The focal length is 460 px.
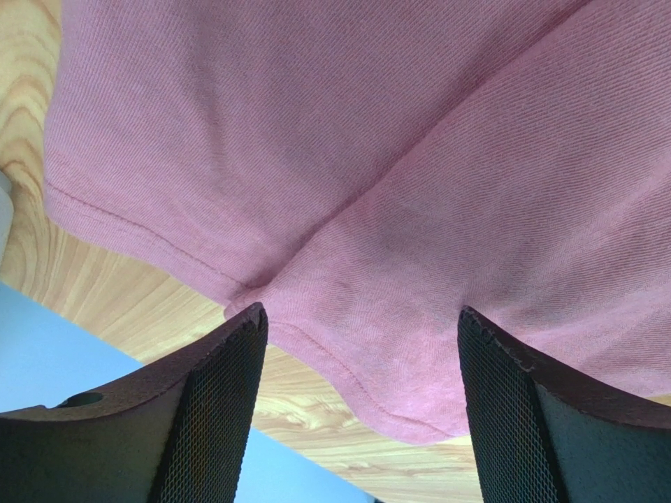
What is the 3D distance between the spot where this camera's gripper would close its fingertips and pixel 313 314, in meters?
0.03

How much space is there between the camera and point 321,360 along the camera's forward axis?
0.637 feet

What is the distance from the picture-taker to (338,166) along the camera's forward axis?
12.4 centimetres

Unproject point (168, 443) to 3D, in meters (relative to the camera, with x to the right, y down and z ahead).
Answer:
(-0.027, 0.032, 0.076)

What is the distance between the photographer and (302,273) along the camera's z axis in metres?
0.15

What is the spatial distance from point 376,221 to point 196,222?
69 millimetres

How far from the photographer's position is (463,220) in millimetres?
116

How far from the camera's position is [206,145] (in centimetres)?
13.2

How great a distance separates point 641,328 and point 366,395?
11.5 cm

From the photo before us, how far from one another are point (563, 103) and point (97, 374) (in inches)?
15.22

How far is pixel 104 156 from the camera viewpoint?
0.481 feet

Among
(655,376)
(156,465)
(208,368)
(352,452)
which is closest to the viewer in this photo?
(156,465)

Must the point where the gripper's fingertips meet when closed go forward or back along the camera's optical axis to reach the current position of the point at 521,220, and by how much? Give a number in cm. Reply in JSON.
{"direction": "back", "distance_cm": 3.9}

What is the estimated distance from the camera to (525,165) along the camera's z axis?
9.8 centimetres

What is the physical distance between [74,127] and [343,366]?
130 millimetres

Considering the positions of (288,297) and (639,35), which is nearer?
(639,35)

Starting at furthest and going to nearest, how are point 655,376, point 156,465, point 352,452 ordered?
point 352,452
point 655,376
point 156,465

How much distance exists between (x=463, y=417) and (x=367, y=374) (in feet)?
0.17

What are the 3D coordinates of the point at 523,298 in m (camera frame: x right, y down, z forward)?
(0.055, 0.014, 0.129)

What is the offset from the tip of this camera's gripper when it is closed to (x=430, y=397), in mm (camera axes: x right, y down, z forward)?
(32, 42, 41)

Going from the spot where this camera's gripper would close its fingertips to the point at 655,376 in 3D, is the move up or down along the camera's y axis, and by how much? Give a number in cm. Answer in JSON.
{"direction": "down", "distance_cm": 1.9}

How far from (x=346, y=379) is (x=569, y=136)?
0.462ft

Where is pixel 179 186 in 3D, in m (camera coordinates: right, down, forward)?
(-0.050, -0.021, 0.149)

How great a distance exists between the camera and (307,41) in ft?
0.34

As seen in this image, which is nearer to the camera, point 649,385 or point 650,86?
point 650,86

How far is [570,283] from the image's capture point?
0.385ft

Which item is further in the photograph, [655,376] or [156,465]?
[655,376]
